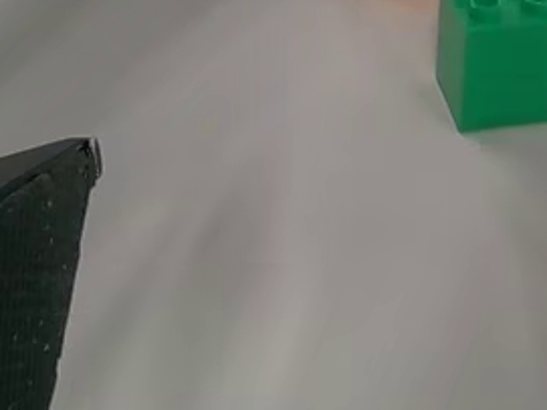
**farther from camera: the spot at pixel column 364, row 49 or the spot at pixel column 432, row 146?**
the spot at pixel column 364, row 49

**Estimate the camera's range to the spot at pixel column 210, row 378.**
approx. 18.8 cm

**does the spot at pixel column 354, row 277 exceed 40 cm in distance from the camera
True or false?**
false

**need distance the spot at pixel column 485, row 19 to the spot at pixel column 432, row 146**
approx. 4.2 cm

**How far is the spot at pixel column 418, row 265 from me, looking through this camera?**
approx. 20.5 cm

